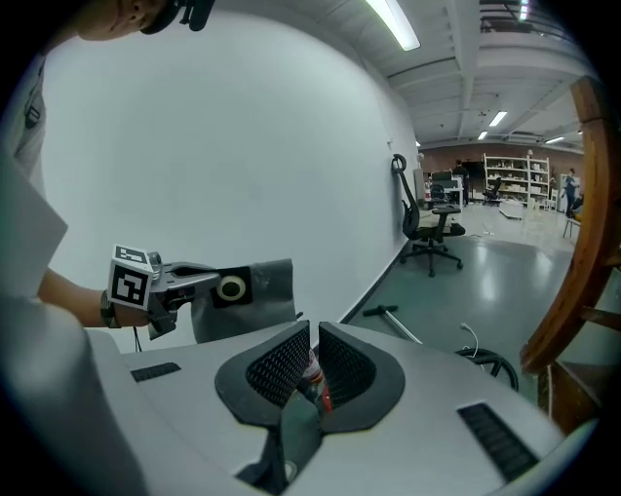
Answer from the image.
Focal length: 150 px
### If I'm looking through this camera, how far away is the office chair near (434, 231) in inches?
41.9

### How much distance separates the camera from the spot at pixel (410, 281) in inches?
47.3

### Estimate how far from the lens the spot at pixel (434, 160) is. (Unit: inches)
173.2

